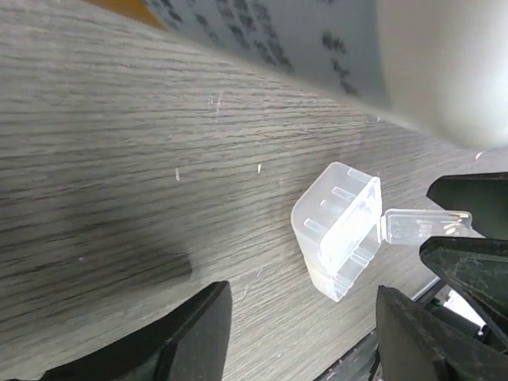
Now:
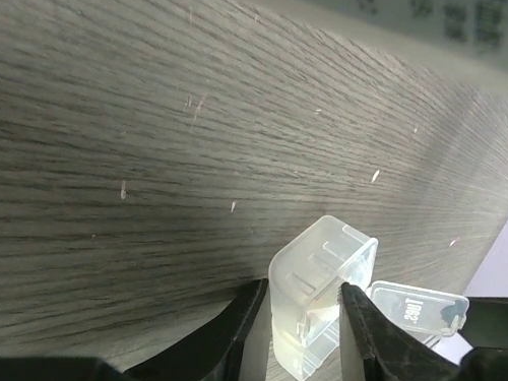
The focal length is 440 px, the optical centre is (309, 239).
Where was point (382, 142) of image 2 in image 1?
hidden
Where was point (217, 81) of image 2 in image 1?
[229, 80]
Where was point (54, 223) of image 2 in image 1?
[138, 207]
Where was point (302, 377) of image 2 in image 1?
[337, 297]
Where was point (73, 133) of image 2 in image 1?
[139, 145]
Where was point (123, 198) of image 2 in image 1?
[178, 180]
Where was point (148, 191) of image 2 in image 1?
[195, 171]
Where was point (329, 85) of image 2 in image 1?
hidden
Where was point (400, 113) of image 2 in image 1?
hidden
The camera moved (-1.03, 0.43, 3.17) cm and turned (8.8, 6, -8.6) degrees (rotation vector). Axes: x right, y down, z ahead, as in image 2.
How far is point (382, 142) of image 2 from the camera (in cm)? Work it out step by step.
Match in image 1: hidden, so can't triangulate
Estimated depth ≈ 17.1 cm
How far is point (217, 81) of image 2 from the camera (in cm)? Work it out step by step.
Match in image 1: (229, 80)
Lens distortion: small
With the camera's turn undone = (229, 80) rotated by (-8.8, -6, 8.6) degrees = (205, 137)
Disparity in y = 137 - 81 = 56 px
Pixels from centre = 137 - 239 = -102 px
Depth = (focal length * move down - pixels from centre * move ahead) / disparity = (440 * 0.43 - (-102) * 3.17) / 56 = (189.2 - (-323.34)) / 56 = 512.54 / 56 = 9.2 cm
